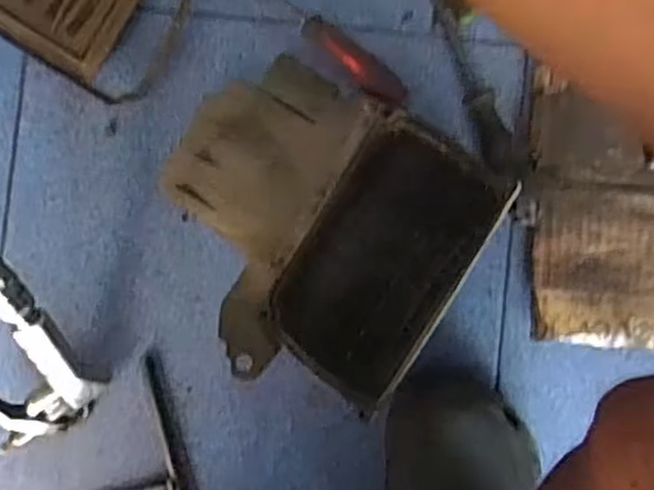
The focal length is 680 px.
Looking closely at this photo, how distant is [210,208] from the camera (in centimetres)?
52.9

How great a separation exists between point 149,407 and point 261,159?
0.214 metres

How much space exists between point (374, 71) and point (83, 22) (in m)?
0.224

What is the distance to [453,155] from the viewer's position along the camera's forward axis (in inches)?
19.12

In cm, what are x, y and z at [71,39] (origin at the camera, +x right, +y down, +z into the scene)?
(-19.4, -15.6, 50.7)

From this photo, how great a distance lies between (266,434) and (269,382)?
0.040 metres

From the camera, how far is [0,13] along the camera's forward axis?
0.509 meters

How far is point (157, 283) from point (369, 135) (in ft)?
0.675

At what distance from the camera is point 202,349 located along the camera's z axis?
1.786 feet

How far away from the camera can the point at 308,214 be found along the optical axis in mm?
513

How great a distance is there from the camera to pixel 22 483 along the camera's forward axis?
54.9 cm

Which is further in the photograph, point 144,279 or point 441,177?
point 144,279

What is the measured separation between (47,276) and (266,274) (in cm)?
17.7

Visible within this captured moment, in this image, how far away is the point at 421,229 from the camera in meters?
0.503

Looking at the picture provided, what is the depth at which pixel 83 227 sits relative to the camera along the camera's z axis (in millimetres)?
546

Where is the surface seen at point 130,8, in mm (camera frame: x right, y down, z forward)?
(-149, -180, 504)

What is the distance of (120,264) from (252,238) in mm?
112

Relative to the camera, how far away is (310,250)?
51.9 cm

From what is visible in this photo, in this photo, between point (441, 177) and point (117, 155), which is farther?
point (117, 155)

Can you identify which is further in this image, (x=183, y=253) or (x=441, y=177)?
(x=183, y=253)

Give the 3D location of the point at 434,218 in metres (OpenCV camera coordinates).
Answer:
(0.078, -0.020, 0.495)
